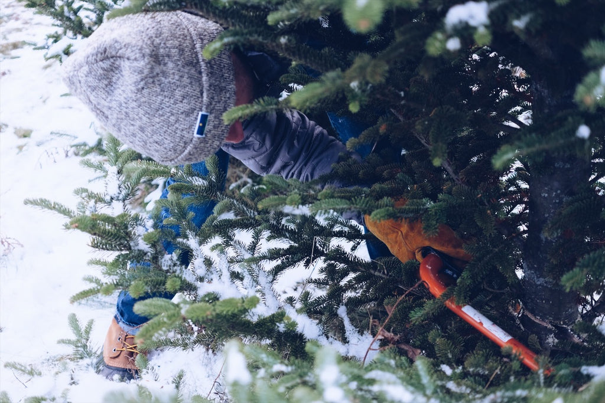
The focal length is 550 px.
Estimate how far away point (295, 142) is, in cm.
135.8
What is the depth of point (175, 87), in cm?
104.0
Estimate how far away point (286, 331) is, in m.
1.037
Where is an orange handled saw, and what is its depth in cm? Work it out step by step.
Location: (468, 313)
Opposite edges: (421, 262), (548, 373)
Size in pixels = sqrt((548 - 421)**2 + (373 - 262)**2) = 169 px
Actual size ~ 32.3 cm
Depth = focal length * actual size / size in pixels = 550 * 32.3 / 169 = 105.1 cm
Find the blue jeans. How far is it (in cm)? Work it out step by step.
Location: (205, 211)
Opposite edges: (118, 298), (364, 127)
Size in pixels = sqrt((364 - 118)**2 + (298 - 127)**2) = 300 px
Actual size ~ 75.8 cm
Depth = focal length * actual size / size in pixels = 550 * 75.8 / 300 = 139.0 cm
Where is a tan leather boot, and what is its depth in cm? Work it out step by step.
Location: (119, 353)
Opposite edges: (114, 318), (122, 379)
Size in pixels = sqrt((122 - 114)**2 + (379 - 318)**2) = 62 px
Actual size ~ 16.4 cm
Depth = focal length * actual size / size in pixels = 550 * 16.4 / 62 = 145.5 cm
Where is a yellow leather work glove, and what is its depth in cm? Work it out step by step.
Location: (415, 238)
Opposite edges: (366, 225), (471, 256)
Size in pixels = sqrt((471 - 366)**2 + (256 - 225)**2) = 109 px
Actual size ~ 23.1 cm
Depth = focal length * actual size / size in pixels = 550 * 23.1 / 109 = 116.6 cm
